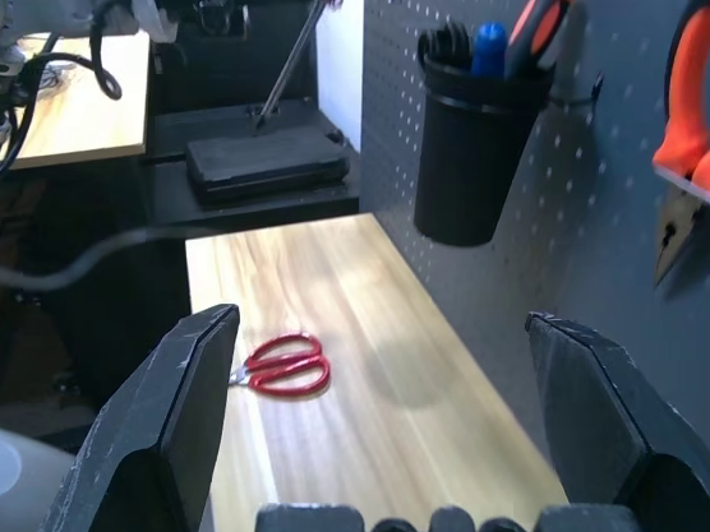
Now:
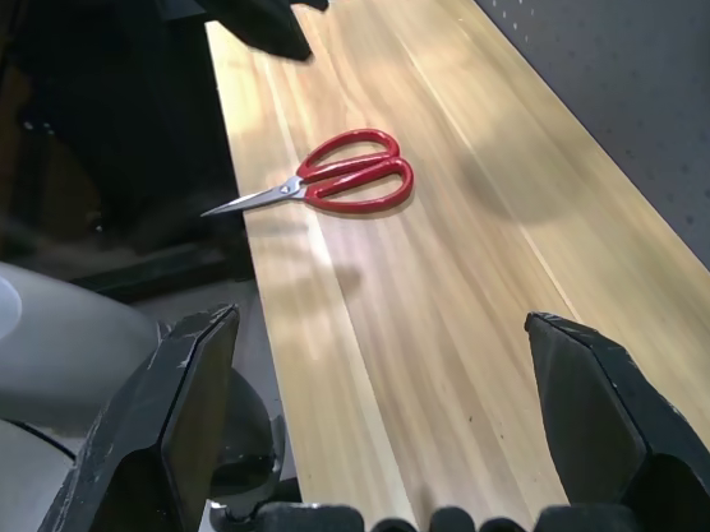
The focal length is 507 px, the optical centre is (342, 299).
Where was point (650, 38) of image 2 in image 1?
[483, 286]
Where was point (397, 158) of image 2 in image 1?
[320, 355]
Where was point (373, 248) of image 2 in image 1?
[296, 424]
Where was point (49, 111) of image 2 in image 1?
[41, 289]
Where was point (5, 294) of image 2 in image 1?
[10, 456]
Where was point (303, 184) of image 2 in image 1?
[248, 373]
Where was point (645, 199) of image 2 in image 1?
[496, 390]
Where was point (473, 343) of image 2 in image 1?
[363, 500]
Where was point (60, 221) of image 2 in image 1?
[25, 379]
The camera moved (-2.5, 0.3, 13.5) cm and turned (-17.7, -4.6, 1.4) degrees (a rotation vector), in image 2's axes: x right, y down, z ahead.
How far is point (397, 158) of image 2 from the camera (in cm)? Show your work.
Match in image 1: (320, 355)
Lens distortion: small
Corrected for the turn = (320, 355) rotated by (17.7, 4.6, -1.4) degrees = (360, 197)
Parallax in y = 197 - 158 = 39 px
Pixels from centre = 197 - 299 = -102 px
Depth = (focal length × move down - pixels from centre × move ahead) / parallax = (507 × 0.3 - (-102) × 13.5) / 39 = (152.1 - (-1377)) / 39 = 1529.1 / 39 = 39.2 cm
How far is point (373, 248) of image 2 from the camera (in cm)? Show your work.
Match in image 1: (296, 424)
Lens distortion: small
Corrected for the turn = (296, 424) rotated by (17.7, 4.6, -1.4) degrees = (339, 265)
Parallax in x = 339 - 373 = -34 px
Pixels from centre = 339 - 342 = -3 px
Depth = (focal length × move right - pixels from centre × move ahead) / parallax = (507 × (-2.5) - (-3) × 13.5) / (-34) = (-1267.5 - (-40.5)) / (-34) = -1227 / (-34) = 36.1 cm
